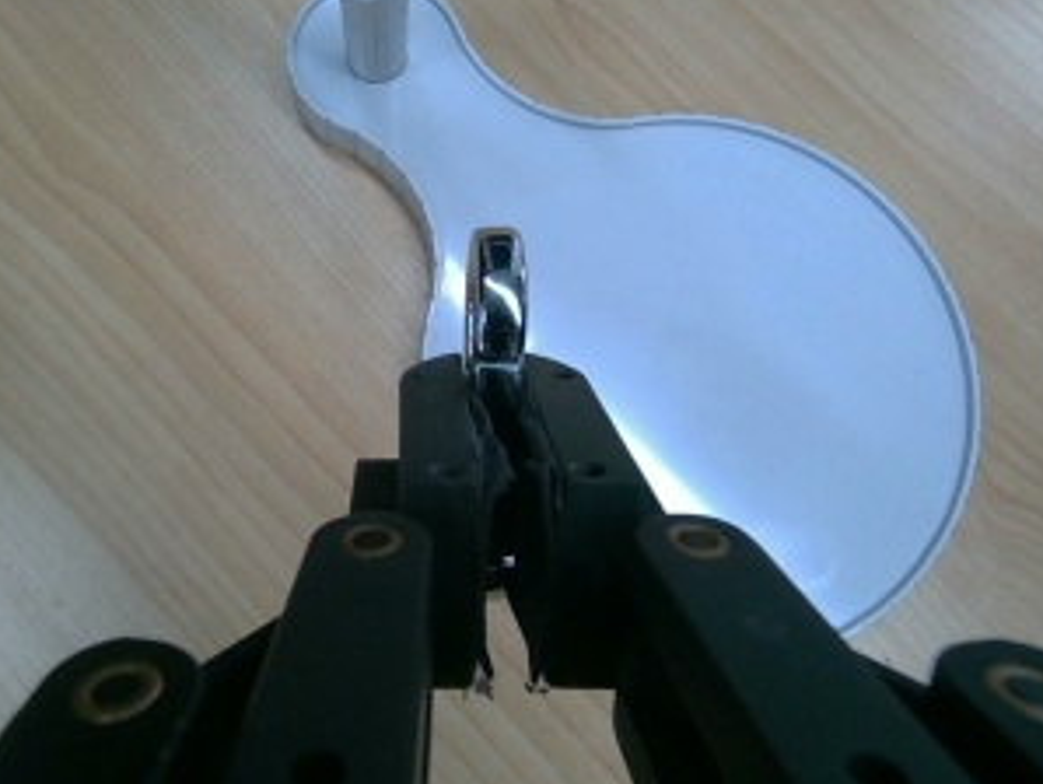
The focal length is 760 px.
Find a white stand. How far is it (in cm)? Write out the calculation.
Pixel: (747, 302)
Edges: (294, 37), (967, 479)
Size in pixels = √((967 - 294)² + (479 - 37)²) = 805 px
Actual size ≈ 25.0 cm
Depth = focal length × actual size / size in pixels = 760 × 25.0 / 805 = 23.6 cm
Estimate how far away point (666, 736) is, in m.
0.069
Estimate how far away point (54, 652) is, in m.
0.225
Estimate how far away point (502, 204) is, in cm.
23.9
